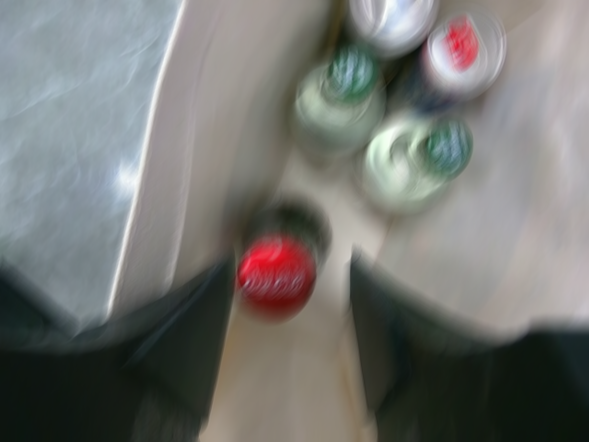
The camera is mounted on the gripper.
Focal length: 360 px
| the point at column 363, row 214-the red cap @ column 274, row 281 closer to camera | red cap @ column 274, row 281 |
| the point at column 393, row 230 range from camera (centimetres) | 36 |
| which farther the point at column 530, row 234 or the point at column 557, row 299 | point at column 530, row 234 |
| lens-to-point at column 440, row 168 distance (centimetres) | 20 |
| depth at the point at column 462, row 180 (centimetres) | 29 |
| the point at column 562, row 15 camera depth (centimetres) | 20 |
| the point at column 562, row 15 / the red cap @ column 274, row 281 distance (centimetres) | 22 |
